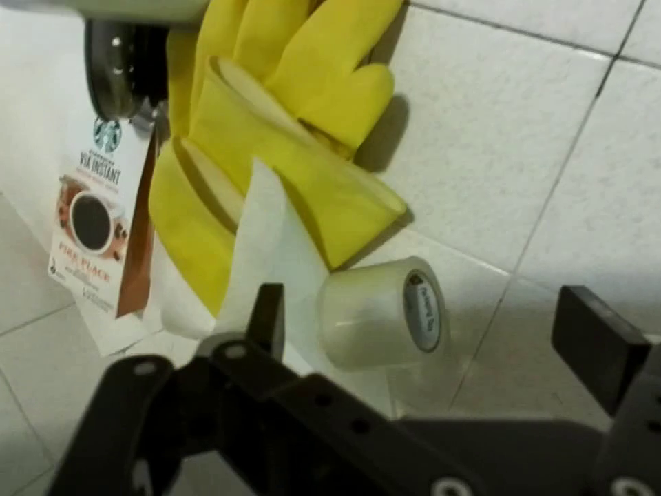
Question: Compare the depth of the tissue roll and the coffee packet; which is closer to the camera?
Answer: The tissue roll

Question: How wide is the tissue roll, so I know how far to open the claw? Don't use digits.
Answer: Seven centimetres

